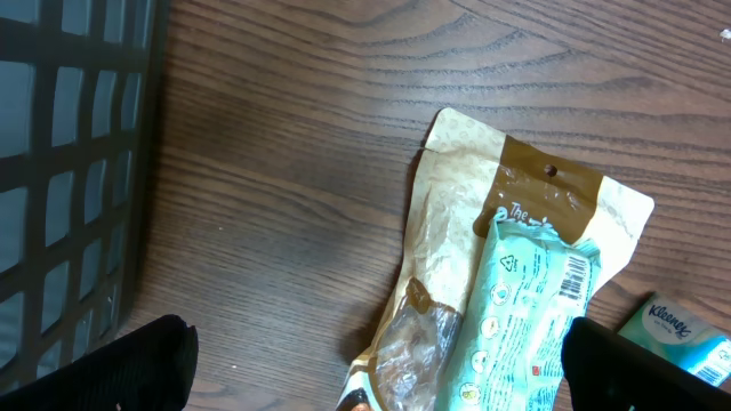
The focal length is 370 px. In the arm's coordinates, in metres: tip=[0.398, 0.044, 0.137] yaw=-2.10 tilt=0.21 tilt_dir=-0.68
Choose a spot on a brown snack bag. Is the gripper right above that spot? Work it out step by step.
Brown snack bag: at (486, 176)
Spot straight below the gripper: (359, 203)
Gap right in the image: about 0.073 m
Gap up in the image: about 0.020 m
Image right, in the arm's axes = (cos(yaw), sin(yaw)) = (cos(-2.10), sin(-2.10)) = (-0.505, -0.863)
Image up, in the arm's axes = (-sin(yaw), cos(yaw)) = (0.863, -0.505)
Move = gap right * image right + gap up * image up = 0.073 * (-0.505, -0.863) + 0.020 * (0.863, -0.505) = (-0.020, -0.073) m
Target = tip + move = (0.398, 0.044) + (-0.020, -0.073) = (0.378, -0.029) m
Length of the move = sqrt((-0.020)^2 + (-0.073)^2) = 0.076 m
Lined up (within 0.02 m)? 0.076 >= 0.02, so no
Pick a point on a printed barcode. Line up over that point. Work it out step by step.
Printed barcode: at (577, 267)
Spot straight below the gripper: (359, 203)
Gap right in the image: about 0.127 m
Gap up in the image: about -0.030 m
Image right, in the arm's axes = (cos(yaw), sin(yaw)) = (cos(-2.10), sin(-2.10)) = (-0.505, -0.863)
Image up, in the arm's axes = (-sin(yaw), cos(yaw)) = (0.863, -0.505)
Move = gap right * image right + gap up * image up = 0.127 * (-0.505, -0.863) + (-0.030) * (0.863, -0.505) = (-0.090, -0.094) m
Target = tip + move = (0.398, 0.044) + (-0.090, -0.094) = (0.308, -0.050) m
Length of the move = sqrt((-0.090)^2 + (-0.094)^2) = 0.130 m
Already lined up (within 0.02 m)? 0.130 >= 0.02, so no
